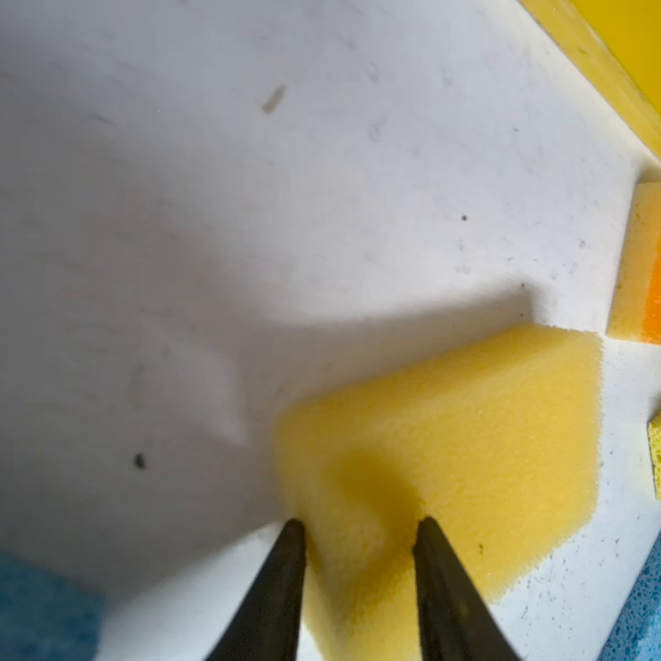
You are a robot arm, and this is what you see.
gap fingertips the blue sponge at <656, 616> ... 25.7 centimetres
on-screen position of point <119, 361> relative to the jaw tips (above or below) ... above
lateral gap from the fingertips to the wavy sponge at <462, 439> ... 2.8 centimetres to the right
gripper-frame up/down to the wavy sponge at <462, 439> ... 1.5 centimetres up
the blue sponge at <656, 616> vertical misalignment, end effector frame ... 16.7 centimetres down
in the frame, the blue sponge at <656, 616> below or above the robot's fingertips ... below
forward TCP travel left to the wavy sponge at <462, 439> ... 1.5 centimetres
